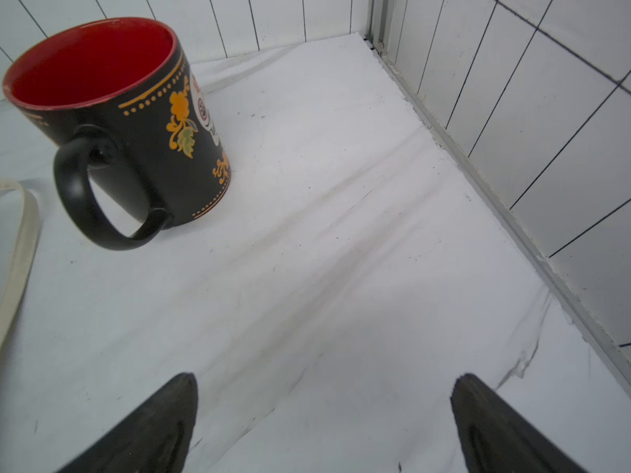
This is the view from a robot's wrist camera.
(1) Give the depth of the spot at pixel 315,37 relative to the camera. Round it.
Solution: 39 cm
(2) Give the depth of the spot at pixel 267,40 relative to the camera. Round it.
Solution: 38 cm
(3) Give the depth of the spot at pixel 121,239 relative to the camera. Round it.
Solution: 15 cm
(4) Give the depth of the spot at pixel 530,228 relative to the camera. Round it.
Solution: 26 cm
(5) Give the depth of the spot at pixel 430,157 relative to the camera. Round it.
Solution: 28 cm
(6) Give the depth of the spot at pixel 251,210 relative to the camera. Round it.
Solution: 24 cm
